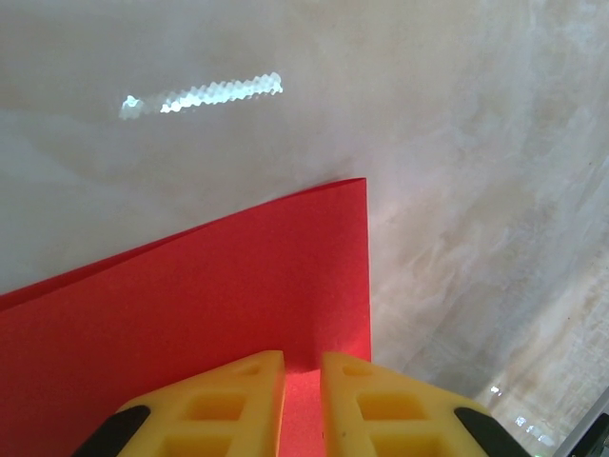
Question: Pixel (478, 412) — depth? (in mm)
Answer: 62 mm

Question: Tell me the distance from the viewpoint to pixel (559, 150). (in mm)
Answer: 144 mm

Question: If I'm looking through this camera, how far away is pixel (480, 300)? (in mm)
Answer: 145 mm

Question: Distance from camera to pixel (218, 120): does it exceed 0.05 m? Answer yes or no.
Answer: Yes

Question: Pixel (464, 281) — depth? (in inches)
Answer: 5.3 in

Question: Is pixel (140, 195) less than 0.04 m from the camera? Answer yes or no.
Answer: No

